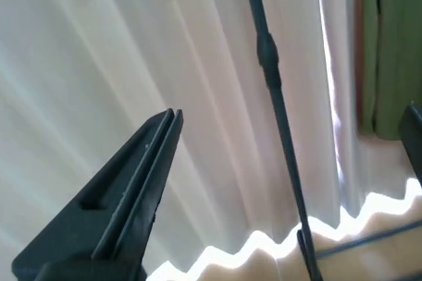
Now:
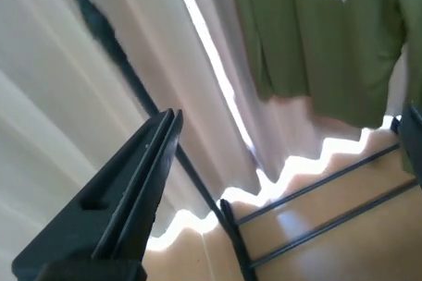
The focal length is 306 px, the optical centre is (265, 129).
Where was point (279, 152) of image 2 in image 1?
[364, 187]
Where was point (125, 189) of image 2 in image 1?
on the gripper
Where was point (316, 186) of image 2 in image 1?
[402, 229]
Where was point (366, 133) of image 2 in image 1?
out of view
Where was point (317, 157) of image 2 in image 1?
[402, 197]
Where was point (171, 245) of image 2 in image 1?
[243, 265]
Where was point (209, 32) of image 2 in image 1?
[335, 64]
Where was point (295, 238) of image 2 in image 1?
out of view
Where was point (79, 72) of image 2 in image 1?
[207, 90]
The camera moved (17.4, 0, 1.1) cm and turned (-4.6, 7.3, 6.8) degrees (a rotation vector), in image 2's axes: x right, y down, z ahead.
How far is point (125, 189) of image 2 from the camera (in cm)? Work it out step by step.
Same point in image 1: it moves with the camera, so can't triangulate
Estimated depth ≈ 10.8 cm
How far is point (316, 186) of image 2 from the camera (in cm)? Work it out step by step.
Same point in image 1: (402, 229)
Lens distortion: small
Without the rotation = (402, 229) rotated by (4.6, -7.3, -6.8) degrees = (364, 185)
Shift in x = 364 - 316 = 48 px
Pixels from centre = 364 - 265 = 99 px
Depth = (focal length × move right - pixels from centre × move ahead) / shift = (306 × 17.4 - 99 × 1.1) / 48 = (5324.4 - 108.9) / 48 = 5215.5 / 48 = 108.7 cm
